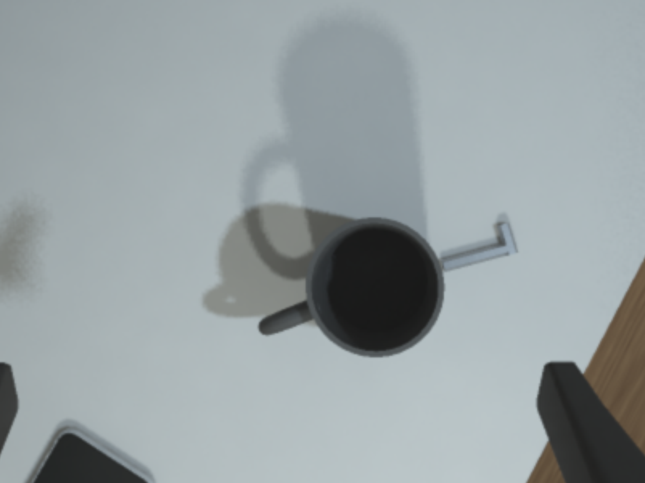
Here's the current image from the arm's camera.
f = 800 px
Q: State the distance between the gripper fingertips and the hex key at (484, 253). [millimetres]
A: The fingertips are 387 millimetres from the hex key at (484, 253).
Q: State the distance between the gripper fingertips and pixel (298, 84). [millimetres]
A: The fingertips are 409 millimetres from pixel (298, 84).
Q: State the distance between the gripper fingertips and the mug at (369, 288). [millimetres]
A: The fingertips are 381 millimetres from the mug at (369, 288).
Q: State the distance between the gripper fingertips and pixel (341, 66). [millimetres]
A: The fingertips are 412 millimetres from pixel (341, 66).
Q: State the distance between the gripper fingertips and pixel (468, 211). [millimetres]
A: The fingertips are 394 millimetres from pixel (468, 211).
